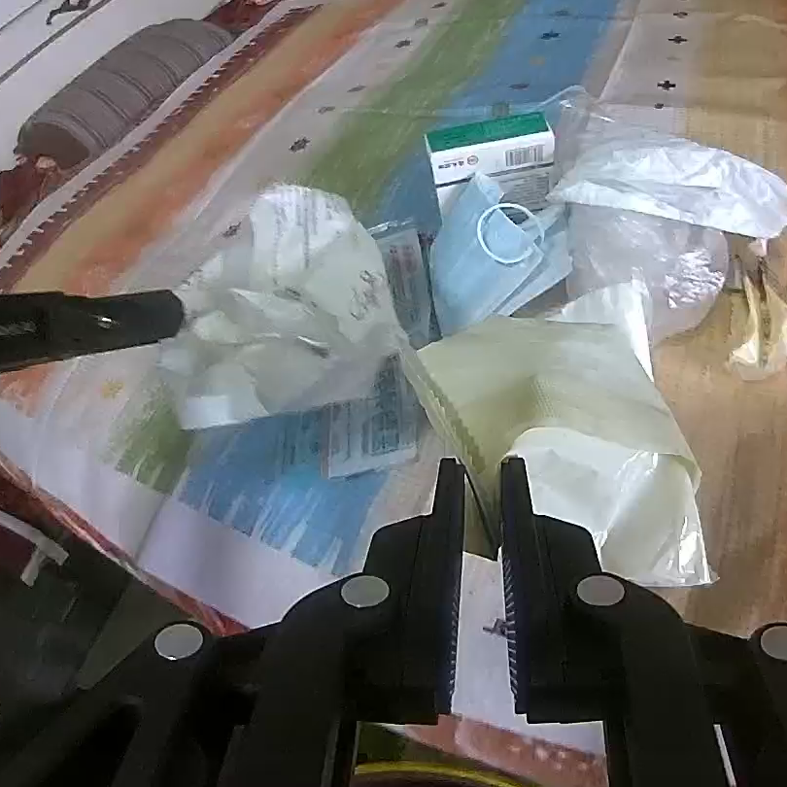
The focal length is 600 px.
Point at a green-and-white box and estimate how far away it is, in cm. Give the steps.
Position in the image: (512, 150)
Edge pixels: (433, 175), (553, 158)
Span in the image = sqrt((553 - 433)^2 + (175 - 158)^2) = 121 px
Physical span: about 6.7 cm
Distance = focal length * physical span / span in the image = 600 * 6.7 / 121 = 33.2 cm
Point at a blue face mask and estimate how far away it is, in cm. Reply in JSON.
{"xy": [491, 263], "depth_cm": 32.8}
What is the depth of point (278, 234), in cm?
24.5
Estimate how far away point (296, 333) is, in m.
0.21
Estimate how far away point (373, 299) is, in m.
0.22
